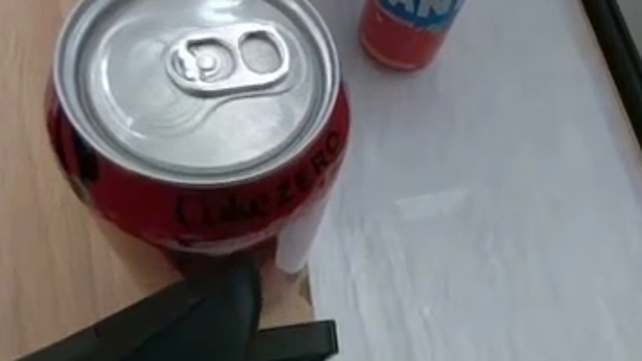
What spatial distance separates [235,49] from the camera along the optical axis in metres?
0.125

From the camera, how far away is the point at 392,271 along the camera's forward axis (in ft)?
1.297

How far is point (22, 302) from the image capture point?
0.733ft

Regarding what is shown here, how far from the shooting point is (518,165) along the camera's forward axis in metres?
0.441

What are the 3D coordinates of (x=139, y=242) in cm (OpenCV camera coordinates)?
(-3.9, 1.4, 13.7)

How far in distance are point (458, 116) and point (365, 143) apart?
0.080m

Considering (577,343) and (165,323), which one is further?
(577,343)

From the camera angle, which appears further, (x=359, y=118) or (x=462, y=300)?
(x=359, y=118)

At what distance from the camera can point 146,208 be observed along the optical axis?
122 mm

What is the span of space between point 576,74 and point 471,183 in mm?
153

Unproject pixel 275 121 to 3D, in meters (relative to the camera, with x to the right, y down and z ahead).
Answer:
(-0.009, -0.012, 0.122)

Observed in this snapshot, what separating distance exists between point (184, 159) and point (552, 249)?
0.359 metres

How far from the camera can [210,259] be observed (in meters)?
0.140

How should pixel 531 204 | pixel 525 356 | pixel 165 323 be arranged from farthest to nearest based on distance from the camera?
pixel 531 204, pixel 525 356, pixel 165 323

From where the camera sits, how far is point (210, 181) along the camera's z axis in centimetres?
11.6

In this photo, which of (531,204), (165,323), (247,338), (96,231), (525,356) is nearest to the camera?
(165,323)

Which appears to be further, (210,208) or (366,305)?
(366,305)

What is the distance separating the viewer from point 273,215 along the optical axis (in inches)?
5.03

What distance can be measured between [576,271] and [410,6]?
222mm

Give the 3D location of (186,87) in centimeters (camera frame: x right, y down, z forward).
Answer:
(-2.5, -1.8, 12.1)

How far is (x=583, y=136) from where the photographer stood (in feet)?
1.509

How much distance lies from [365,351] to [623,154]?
0.268m

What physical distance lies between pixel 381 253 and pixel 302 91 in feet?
0.938
